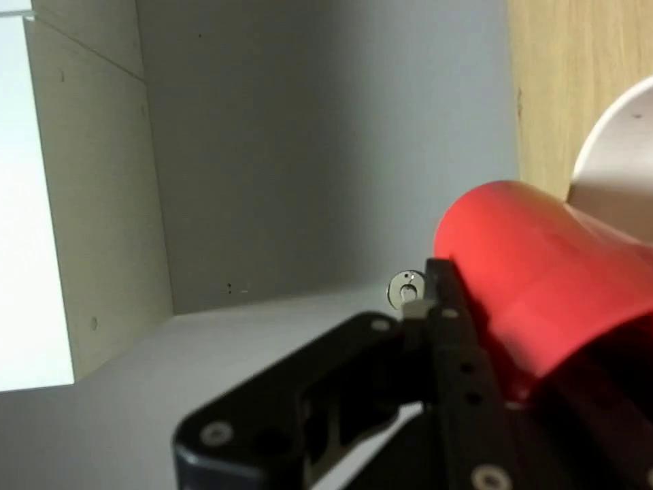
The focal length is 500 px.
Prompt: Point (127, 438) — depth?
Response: ~932 mm

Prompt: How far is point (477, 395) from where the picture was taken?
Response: ~87 mm

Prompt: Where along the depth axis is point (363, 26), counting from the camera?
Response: ~859 mm

